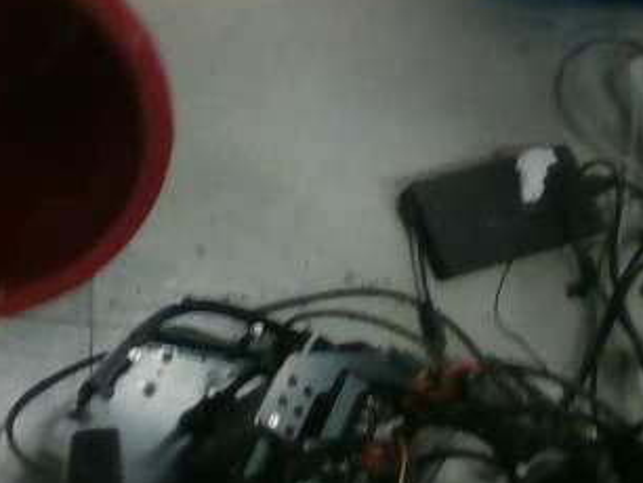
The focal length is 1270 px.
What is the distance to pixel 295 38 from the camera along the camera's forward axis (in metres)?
1.36

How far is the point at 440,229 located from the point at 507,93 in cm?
23.0

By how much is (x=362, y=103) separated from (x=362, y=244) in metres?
0.16

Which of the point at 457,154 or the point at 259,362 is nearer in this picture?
the point at 259,362

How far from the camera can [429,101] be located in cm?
140.4

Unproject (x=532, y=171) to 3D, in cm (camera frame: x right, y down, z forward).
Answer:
(22.0, -7.4, 136.4)

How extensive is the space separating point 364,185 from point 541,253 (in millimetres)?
200

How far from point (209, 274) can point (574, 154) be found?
469 millimetres

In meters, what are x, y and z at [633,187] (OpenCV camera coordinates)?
(0.344, -0.060, 1.461)

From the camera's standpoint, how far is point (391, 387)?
0.86 metres

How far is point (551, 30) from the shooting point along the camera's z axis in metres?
1.51

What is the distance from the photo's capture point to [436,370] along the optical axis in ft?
2.75

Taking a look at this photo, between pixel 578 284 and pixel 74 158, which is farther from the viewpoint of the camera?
pixel 578 284

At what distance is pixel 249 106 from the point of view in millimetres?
1313

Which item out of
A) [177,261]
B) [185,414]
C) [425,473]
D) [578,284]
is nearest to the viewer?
[425,473]

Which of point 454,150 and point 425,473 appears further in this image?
point 454,150

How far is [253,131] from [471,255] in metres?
0.26

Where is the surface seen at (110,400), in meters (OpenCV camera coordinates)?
(-0.167, 0.126, 1.001)

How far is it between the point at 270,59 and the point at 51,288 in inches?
42.21

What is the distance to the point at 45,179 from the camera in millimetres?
320

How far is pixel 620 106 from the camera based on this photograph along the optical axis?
1.51 metres

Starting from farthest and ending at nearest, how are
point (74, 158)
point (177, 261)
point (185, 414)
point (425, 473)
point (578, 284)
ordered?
1. point (578, 284)
2. point (177, 261)
3. point (185, 414)
4. point (425, 473)
5. point (74, 158)

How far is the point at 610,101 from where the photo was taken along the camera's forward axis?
1.50 metres
